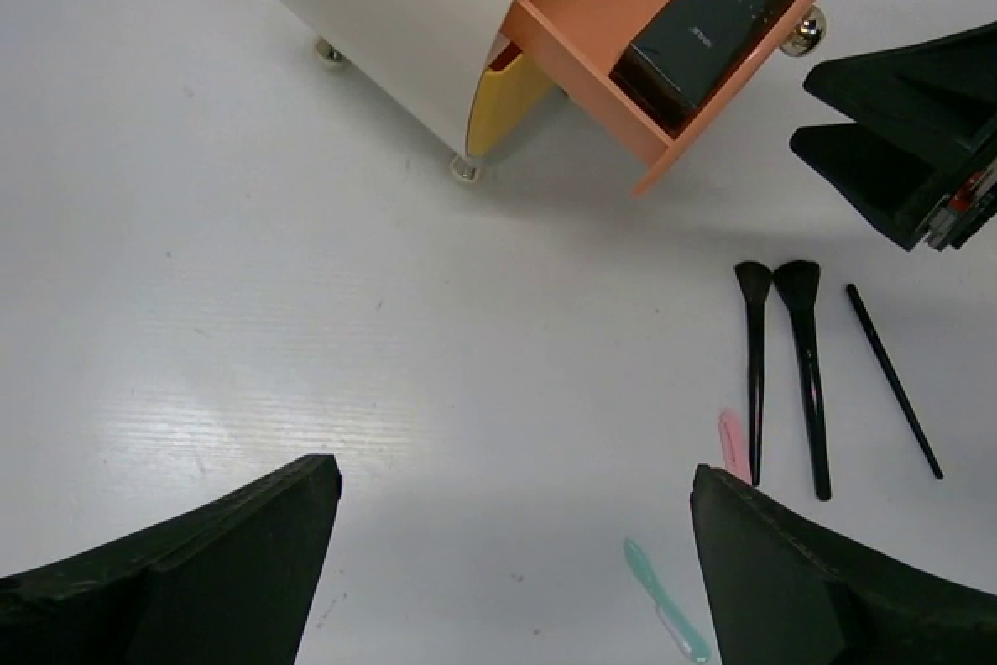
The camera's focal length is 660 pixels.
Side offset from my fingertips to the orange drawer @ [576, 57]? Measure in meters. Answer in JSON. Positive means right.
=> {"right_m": 0.021}
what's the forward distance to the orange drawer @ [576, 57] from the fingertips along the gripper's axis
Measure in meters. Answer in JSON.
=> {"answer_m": 0.209}
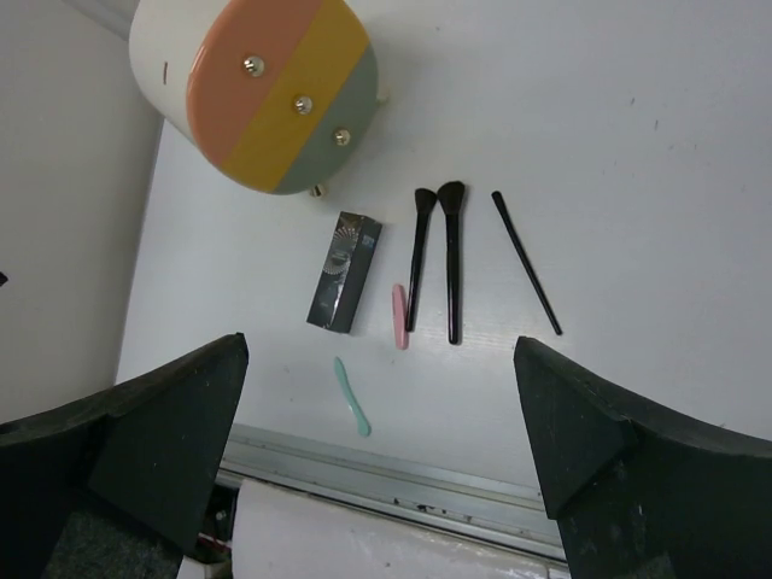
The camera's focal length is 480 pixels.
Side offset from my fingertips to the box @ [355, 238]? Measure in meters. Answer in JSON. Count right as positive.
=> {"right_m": -0.047}
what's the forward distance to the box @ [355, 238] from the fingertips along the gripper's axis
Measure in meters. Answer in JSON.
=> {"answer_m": 0.334}
